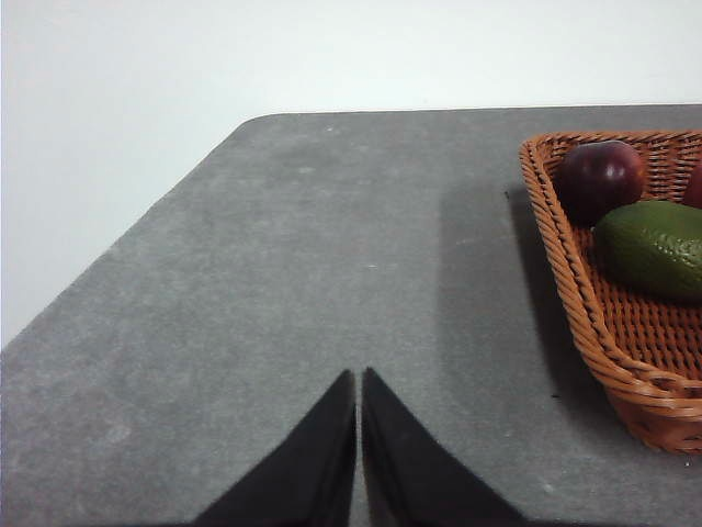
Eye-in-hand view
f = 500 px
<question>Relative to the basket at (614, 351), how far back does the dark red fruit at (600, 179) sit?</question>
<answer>6.0 inches</answer>
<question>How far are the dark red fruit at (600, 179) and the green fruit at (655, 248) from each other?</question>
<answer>3.4 inches</answer>
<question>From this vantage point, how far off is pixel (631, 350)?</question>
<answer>10.6 inches</answer>
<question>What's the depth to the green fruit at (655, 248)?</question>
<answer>11.2 inches</answer>
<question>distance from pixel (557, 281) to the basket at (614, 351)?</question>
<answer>2.3 inches</answer>
